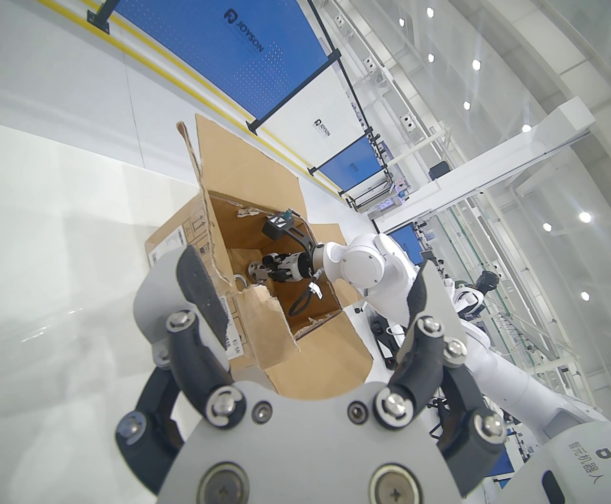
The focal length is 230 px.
Along the camera's viewing axis, the box seen at <248, 190> is 0.392 meters out.
The camera is separated from the spot at pixel <332, 327> by 0.461 meters.
Between the spot at pixel <380, 203> and the box seen at <248, 190>, the distance is 6.107 meters.
From the look of it, the spot at pixel <102, 391> is 0.248 meters from the camera.
The actual distance between the spot at pixel <332, 327> and the spot at pixel <102, 391> is close to 0.360 meters.
